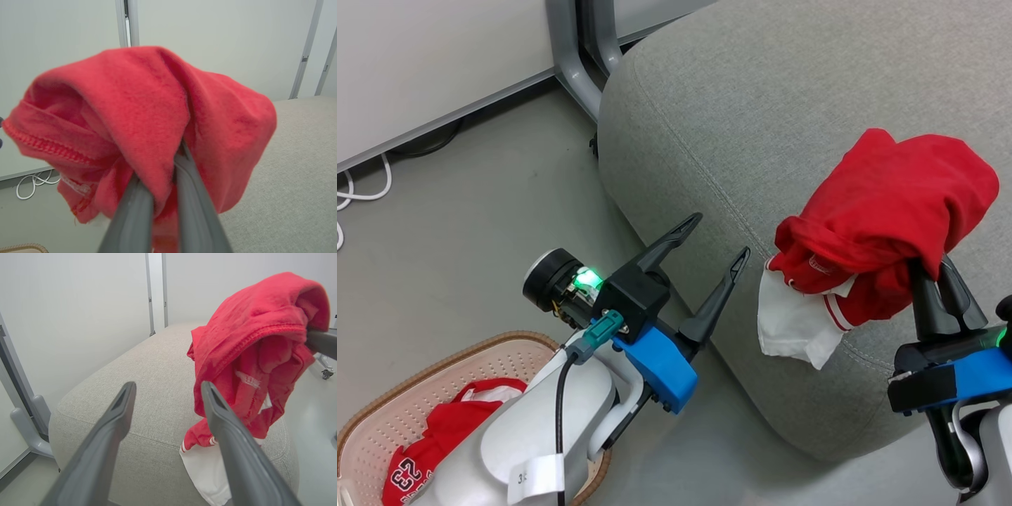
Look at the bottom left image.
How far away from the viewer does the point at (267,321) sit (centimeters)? About 11.0cm.
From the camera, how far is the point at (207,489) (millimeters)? About 278mm.
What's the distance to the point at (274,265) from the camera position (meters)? About 0.999m.
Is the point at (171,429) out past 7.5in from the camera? Yes.
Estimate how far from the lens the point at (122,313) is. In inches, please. About 42.7in.
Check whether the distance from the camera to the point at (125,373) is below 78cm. Yes.
